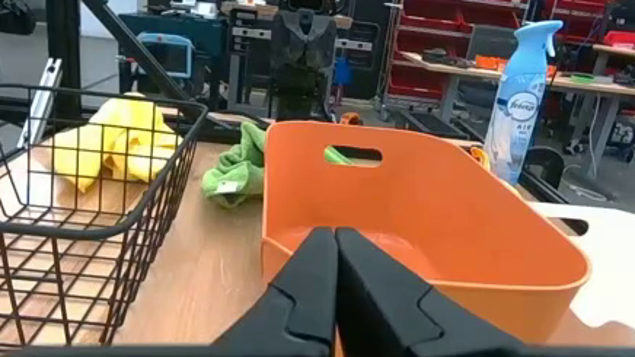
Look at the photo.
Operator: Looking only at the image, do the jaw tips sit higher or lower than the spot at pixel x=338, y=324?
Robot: higher
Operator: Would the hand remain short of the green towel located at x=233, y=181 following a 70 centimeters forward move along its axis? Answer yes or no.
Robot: no
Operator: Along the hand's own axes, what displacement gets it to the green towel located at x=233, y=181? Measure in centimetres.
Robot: left 7.2 centimeters, down 13.5 centimeters, forward 36.0 centimeters
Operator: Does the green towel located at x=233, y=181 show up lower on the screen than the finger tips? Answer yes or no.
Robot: no
